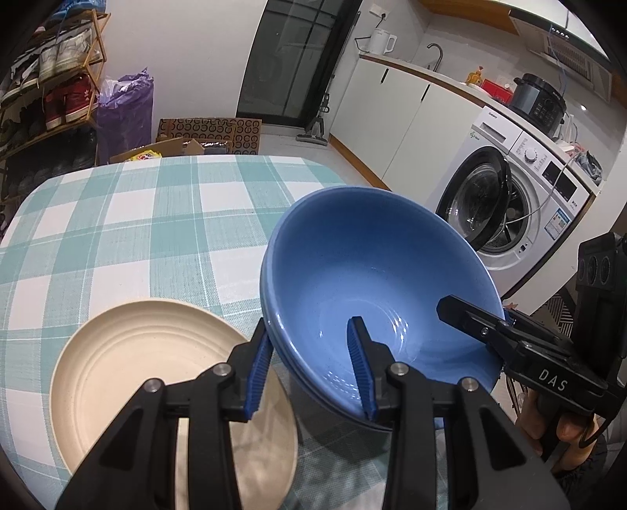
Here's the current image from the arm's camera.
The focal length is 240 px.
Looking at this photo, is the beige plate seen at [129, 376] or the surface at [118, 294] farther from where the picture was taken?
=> surface at [118, 294]
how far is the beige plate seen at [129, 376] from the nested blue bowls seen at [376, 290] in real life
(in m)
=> 0.224
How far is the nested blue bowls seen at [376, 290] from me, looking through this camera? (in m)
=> 0.197
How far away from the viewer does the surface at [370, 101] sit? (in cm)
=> 138.8
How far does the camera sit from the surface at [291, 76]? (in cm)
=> 139.4
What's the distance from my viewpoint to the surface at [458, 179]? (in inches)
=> 34.0
